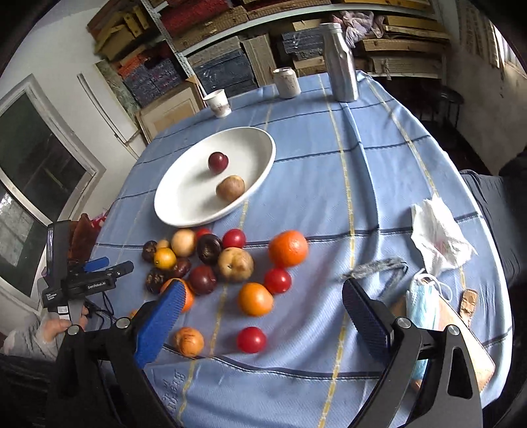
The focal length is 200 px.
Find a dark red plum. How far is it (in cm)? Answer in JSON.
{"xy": [218, 162], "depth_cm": 35.2}
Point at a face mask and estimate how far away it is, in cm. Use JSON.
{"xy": [425, 306], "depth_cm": 12.5}
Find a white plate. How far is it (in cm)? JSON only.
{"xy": [184, 201], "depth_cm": 36.9}
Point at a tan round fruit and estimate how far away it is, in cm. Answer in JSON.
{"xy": [230, 188], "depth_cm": 28.7}
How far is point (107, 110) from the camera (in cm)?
104.5
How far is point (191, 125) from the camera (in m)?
0.649
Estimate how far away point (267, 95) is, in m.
0.569
